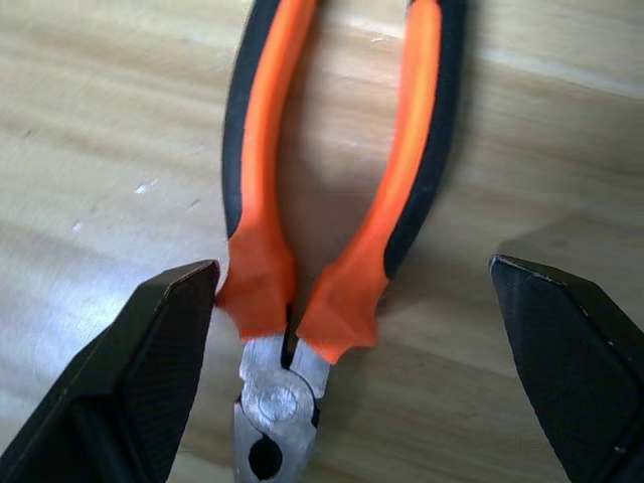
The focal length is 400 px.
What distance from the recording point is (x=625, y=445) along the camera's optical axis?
0.197 feet

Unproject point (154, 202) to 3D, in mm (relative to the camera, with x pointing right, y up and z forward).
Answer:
(-47, 11, 115)

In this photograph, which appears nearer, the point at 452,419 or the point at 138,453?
the point at 138,453

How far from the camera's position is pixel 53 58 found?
113 millimetres

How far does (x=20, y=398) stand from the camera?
12.6 centimetres

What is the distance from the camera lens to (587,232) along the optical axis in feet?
0.340

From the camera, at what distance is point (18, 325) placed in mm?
123

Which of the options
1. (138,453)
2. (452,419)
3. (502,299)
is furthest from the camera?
(452,419)

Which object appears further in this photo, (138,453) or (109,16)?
(109,16)

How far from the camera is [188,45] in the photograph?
0.108 meters

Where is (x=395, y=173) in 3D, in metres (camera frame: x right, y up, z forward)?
(0.019, 0.016, 0.093)

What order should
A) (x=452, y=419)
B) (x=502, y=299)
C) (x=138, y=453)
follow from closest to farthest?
1. (x=138, y=453)
2. (x=502, y=299)
3. (x=452, y=419)

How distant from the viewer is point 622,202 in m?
0.102

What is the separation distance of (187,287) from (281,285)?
25 mm

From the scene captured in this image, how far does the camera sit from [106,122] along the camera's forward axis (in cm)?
11.4

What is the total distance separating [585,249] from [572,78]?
0.044m

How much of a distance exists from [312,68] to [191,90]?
0.034m

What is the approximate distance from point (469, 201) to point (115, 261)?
0.103 m

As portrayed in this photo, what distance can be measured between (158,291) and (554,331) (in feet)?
0.247

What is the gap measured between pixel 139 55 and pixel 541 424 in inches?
5.30

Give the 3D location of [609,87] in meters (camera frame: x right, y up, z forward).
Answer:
(0.075, 0.039, 0.099)

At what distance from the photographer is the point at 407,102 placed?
0.093 metres
